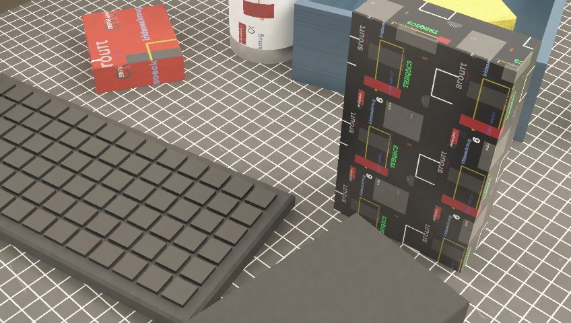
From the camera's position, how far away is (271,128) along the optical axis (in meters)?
0.590

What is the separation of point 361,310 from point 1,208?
26.9 cm

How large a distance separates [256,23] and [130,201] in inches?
8.34

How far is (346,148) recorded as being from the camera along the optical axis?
0.480 meters

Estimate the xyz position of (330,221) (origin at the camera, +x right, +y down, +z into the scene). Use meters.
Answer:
(0.031, 0.042, 0.515)

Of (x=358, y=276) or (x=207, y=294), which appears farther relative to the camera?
(x=207, y=294)

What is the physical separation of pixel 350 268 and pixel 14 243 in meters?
0.237

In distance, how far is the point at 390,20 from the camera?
40.9 centimetres

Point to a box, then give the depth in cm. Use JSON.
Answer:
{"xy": [132, 48], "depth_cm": 62.4}

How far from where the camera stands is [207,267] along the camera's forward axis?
0.460m

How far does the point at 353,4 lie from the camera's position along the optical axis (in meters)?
0.725

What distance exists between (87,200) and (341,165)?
174 mm

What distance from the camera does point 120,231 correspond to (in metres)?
0.481

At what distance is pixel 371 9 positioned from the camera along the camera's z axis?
41.7 cm

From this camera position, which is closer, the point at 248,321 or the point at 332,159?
the point at 248,321

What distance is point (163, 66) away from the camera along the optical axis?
2.037 feet

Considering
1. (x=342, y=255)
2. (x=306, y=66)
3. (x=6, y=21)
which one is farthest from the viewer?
(x=6, y=21)

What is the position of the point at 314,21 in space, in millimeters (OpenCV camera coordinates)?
(24, -113, 594)
